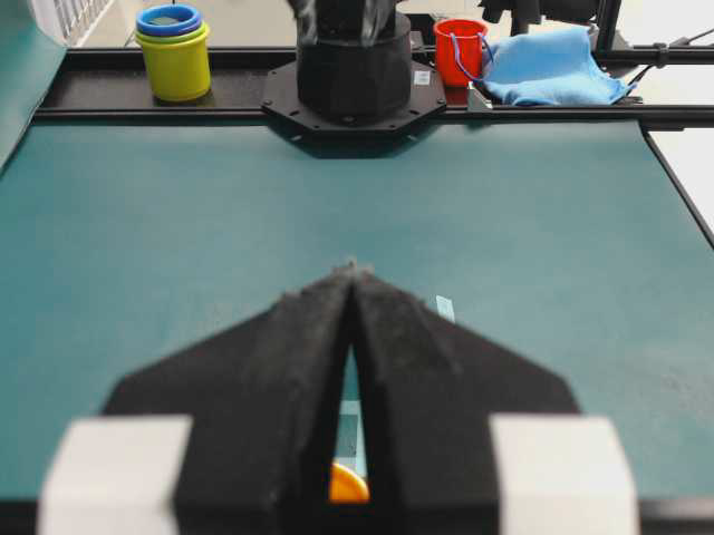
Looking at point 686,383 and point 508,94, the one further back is point 508,94.
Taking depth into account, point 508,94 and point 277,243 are forty-one centimetres apart.
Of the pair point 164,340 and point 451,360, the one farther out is point 164,340.
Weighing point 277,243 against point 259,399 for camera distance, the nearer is point 259,399.
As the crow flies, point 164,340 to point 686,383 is thirty-nine centimetres.
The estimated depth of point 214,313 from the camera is fifty-seven centimetres.
